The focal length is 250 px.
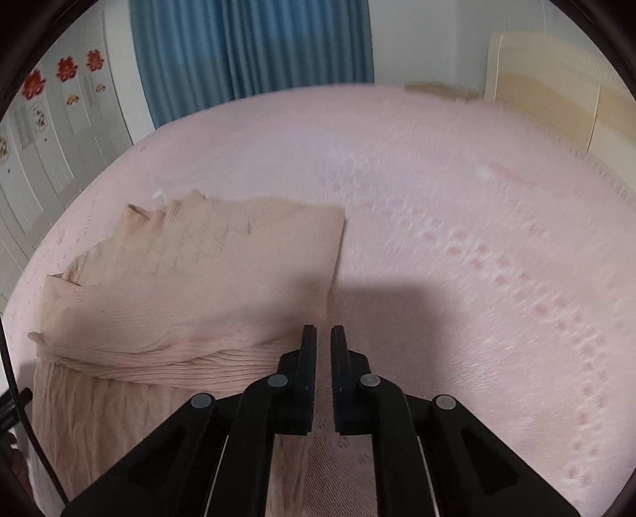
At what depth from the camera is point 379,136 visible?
1.321ft

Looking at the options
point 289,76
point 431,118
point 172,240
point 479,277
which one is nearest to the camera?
point 479,277

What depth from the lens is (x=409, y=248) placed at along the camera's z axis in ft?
0.666

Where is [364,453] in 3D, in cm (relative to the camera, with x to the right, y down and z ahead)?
(2.3, 9.7, 10.4)

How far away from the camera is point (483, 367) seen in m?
0.126

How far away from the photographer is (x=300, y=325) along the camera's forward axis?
0.152 metres

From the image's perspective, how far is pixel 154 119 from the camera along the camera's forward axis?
1465 mm

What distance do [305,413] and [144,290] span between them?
0.202m

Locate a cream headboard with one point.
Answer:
(557, 84)

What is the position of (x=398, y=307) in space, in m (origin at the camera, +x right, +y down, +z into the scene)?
(0.054, 0.025, 0.165)

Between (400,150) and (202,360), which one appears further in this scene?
(400,150)

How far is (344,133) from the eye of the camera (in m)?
0.423

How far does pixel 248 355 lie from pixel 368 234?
0.144 m

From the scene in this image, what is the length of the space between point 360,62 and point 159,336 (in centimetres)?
209.7

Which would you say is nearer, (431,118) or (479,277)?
(479,277)

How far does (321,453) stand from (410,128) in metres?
0.558

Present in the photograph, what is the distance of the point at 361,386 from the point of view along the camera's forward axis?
7.5 cm

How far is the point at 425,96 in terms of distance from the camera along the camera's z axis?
0.810 metres
